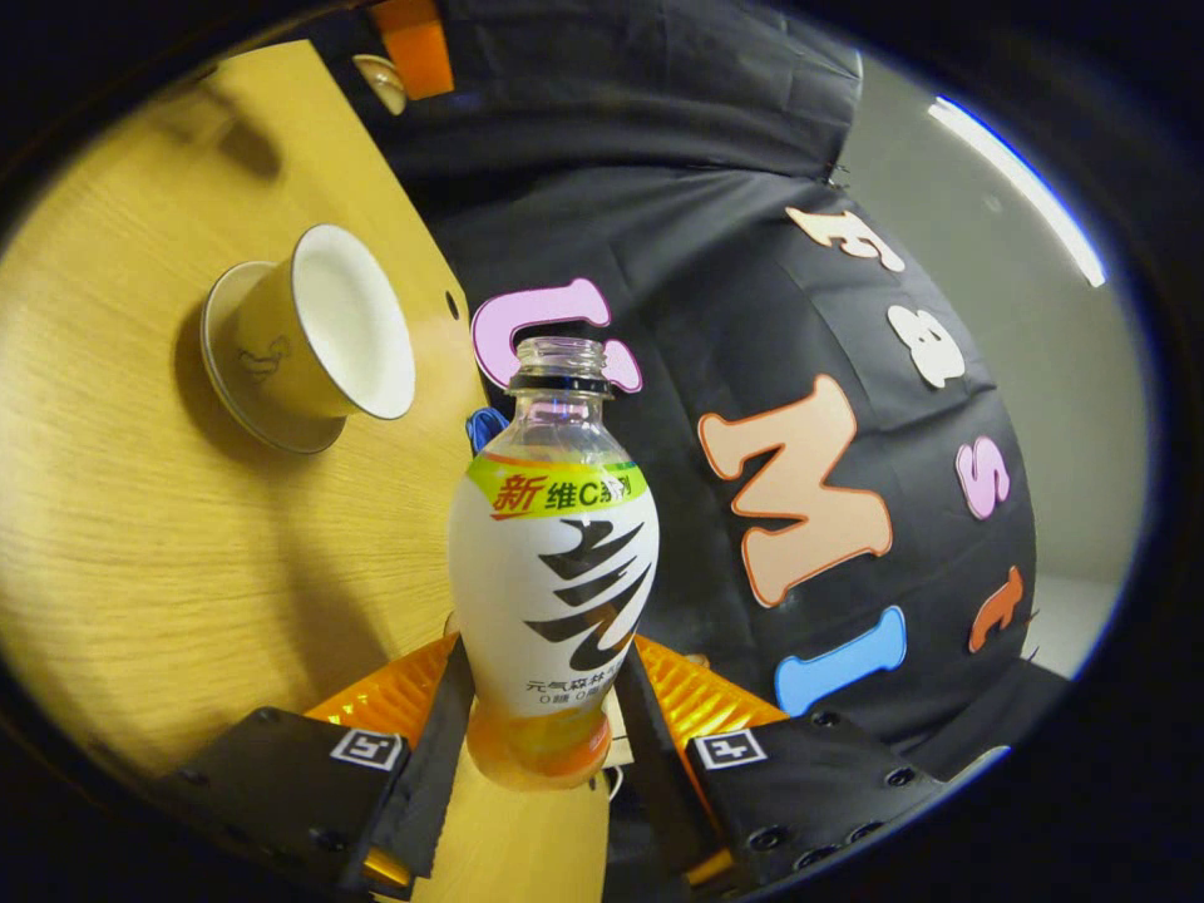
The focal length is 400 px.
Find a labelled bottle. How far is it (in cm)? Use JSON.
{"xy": [552, 512], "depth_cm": 8.0}
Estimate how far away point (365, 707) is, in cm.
7.8
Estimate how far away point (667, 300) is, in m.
0.638
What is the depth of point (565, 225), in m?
0.666
